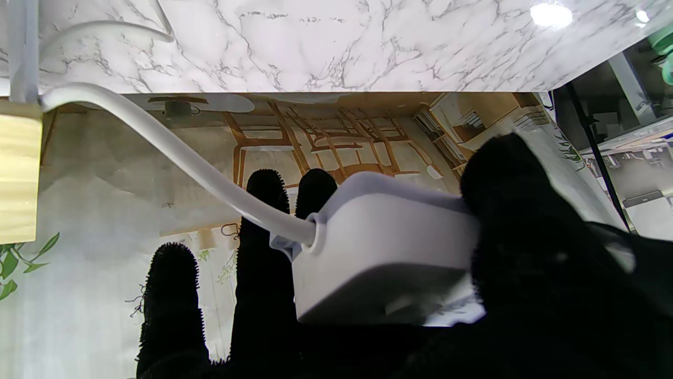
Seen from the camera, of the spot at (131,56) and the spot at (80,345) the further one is the spot at (80,345).
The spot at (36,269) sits 456 millimetres from the camera.
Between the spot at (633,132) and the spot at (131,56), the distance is 2542 millimetres.
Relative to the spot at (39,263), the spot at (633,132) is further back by 1278 millimetres.
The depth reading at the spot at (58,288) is 455 millimetres.
